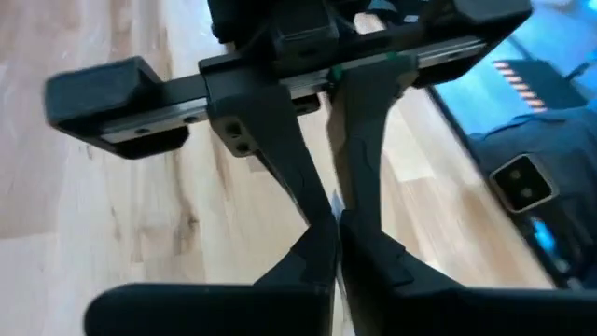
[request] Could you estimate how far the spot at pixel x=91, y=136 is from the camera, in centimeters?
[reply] Roughly 11.0 cm
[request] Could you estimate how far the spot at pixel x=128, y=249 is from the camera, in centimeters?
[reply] Roughly 19.6 cm
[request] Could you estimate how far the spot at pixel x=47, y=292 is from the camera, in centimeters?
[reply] Roughly 17.4 cm
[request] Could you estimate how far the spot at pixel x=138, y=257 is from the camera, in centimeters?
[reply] Roughly 19.5 cm
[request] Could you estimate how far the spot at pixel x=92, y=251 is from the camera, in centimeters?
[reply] Roughly 19.1 cm
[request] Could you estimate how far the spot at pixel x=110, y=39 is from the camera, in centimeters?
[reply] Roughly 29.2 cm
